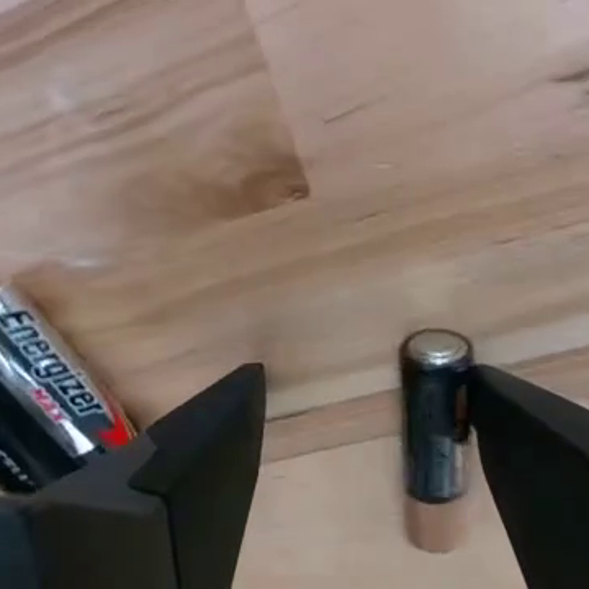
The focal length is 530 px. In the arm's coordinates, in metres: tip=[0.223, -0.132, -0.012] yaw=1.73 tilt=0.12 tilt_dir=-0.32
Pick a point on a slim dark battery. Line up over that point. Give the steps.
Slim dark battery: pixel (432, 434)
Spot straight below the gripper: (375, 361)
Error right in the image ≈ 0.012 m
Error up in the image ≈ -0.011 m
Image right, in the arm's axes = (cos(yaw), sin(yaw)) = (cos(1.73), sin(1.73)) = (-0.159, 0.987)
Image up, in the arm's axes = (-sin(yaw), cos(yaw)) = (-0.987, -0.159)
Move = error right · image right + error up · image up = 0.012 · (-0.159, 0.987) + (-0.011) · (-0.987, -0.159) = (0.009, 0.014) m
New position = tip + move = (0.223, -0.132) + (0.009, 0.014) = (0.232, -0.118) m
Distance to move = √(0.009² + 0.014²) = 0.017 m
Lined up to begin with (within 0.02 m)? 0.017 < 0.02, so yes
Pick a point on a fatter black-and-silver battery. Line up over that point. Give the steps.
Fatter black-and-silver battery: pixel (13, 390)
Spot straight below the gripper: (375, 361)
Error right in the image ≈ -0.077 m
Error up in the image ≈ -0.002 m
Image right, in the arm's axes = (cos(yaw), sin(yaw)) = (cos(1.73), sin(1.73)) = (-0.159, 0.987)
Image up, in the arm's axes = (-sin(yaw), cos(yaw)) = (-0.987, -0.159)
Move = error right · image right + error up · image up = -0.077 · (-0.159, 0.987) + (-0.002) · (-0.987, -0.159) = (0.014, -0.076) m
New position = tip + move = (0.223, -0.132) + (0.014, -0.076) = (0.237, -0.208) m
Distance to move = √(0.014² + (-0.076)²) = 0.077 m
Lined up to begin with (within 0.02 m)? 0.077 ≥ 0.02, so no
